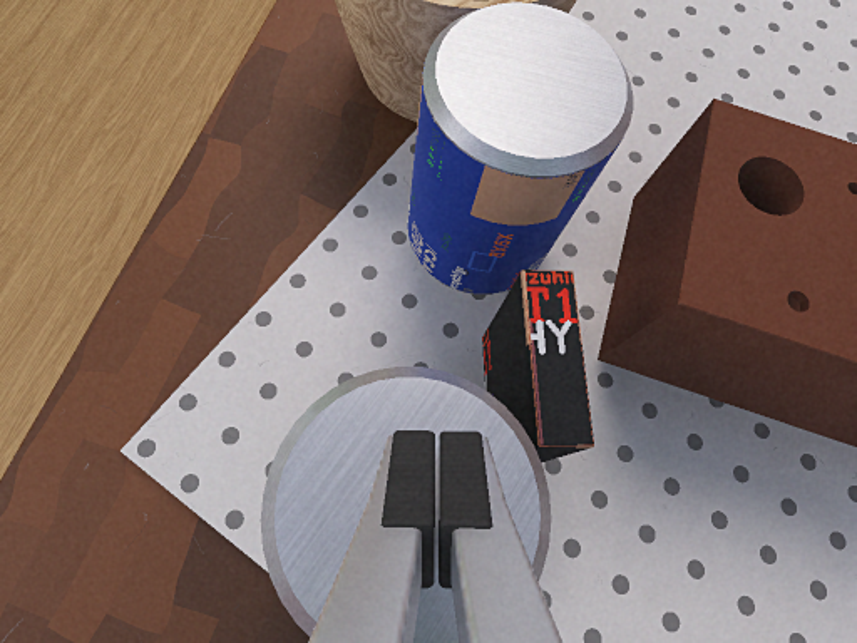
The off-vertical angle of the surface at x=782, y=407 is 0 deg.
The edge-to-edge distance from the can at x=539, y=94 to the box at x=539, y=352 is 21 millimetres.
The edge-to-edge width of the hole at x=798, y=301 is 9 millimetres.
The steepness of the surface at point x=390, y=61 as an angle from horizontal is 77 deg.
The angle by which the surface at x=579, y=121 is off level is 0 deg.
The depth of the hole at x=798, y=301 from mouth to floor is 5 millimetres.
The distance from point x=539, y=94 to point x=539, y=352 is 86 millimetres.
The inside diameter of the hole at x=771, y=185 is 27 millimetres.
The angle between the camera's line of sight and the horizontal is 70 deg.
